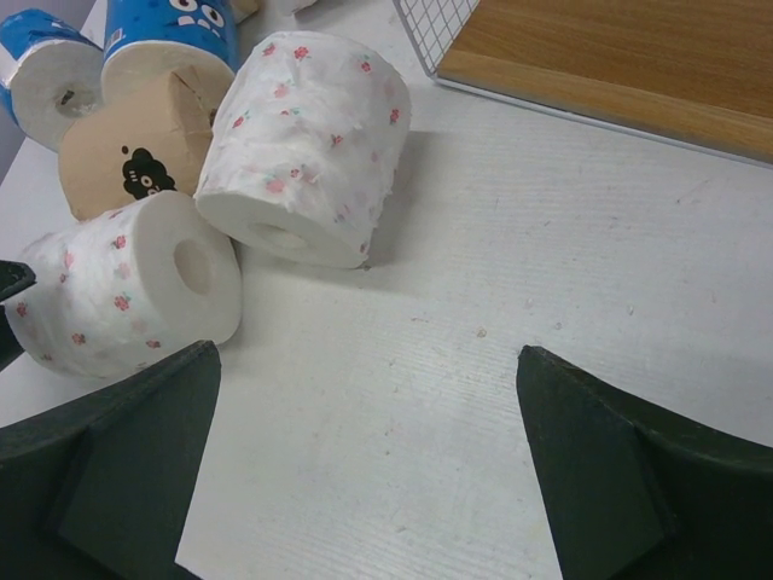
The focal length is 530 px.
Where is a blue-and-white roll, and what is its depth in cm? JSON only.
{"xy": [41, 61], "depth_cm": 46.7}
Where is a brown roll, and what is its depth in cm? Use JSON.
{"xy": [134, 148], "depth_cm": 35.6}
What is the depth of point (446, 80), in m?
0.38
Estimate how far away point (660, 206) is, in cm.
28.9
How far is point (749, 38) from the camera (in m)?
0.29
